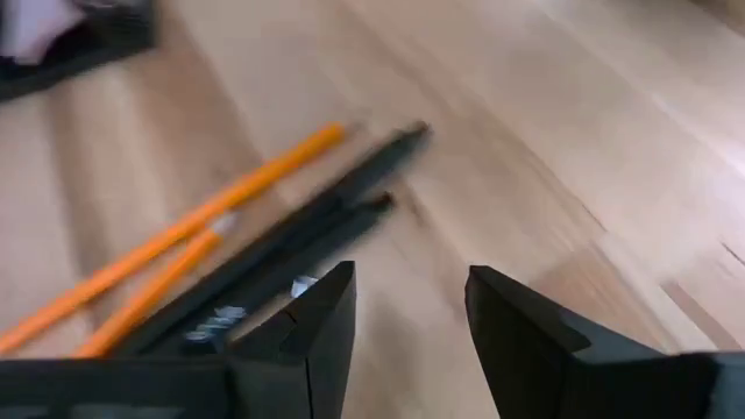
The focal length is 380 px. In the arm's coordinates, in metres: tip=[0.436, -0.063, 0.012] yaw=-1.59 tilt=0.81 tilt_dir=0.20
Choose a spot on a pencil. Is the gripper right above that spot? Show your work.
Pencil: pixel (254, 182)
Spot straight below the gripper: (424, 288)
Error right in the picture ≈ -0.064 m
Error up in the picture ≈ 0.043 m
Picture right, in the arm's axes = (cos(yaw), sin(yaw)) = (cos(-1.59), sin(-1.59)) = (-0.019, -1.000)
Picture up, in the arm's axes = (-sin(yaw), cos(yaw)) = (1.000, -0.019)
Move = error right × picture right + error up × picture up = -0.064 × (-0.019, -1.000) + 0.043 × (1.000, -0.019) = (0.044, 0.063) m
New position = tip + move = (0.436, -0.063) + (0.044, 0.063) = (0.480, 0.000) m
Length of the move = √(0.044² + 0.063²) = 0.077 m
Lined up (within 0.02 m)? 0.077 ≥ 0.02, so no
